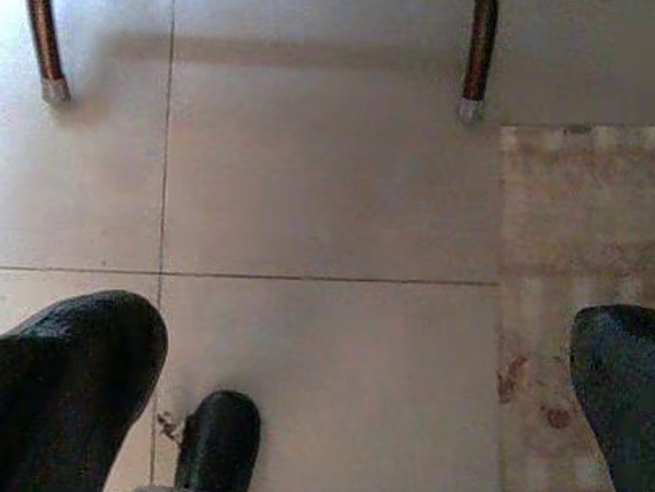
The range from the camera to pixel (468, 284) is 68.5 cm.
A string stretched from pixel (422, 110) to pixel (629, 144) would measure 22.7 cm.
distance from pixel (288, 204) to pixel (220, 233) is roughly 7.5 cm
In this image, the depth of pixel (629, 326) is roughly 8.8 cm.
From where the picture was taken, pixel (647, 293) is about 70.1 cm away.
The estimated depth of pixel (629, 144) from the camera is 71.1 cm.
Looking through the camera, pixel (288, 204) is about 67.2 cm away.
